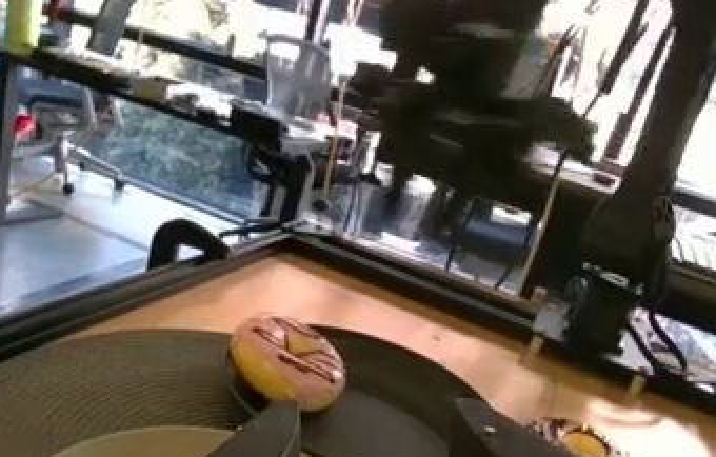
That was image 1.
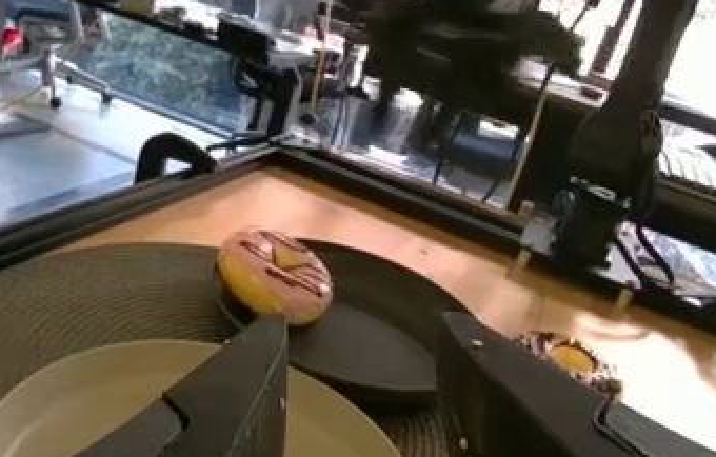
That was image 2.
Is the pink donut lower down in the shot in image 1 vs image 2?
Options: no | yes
yes
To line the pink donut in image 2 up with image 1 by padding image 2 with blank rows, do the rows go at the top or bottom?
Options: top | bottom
top
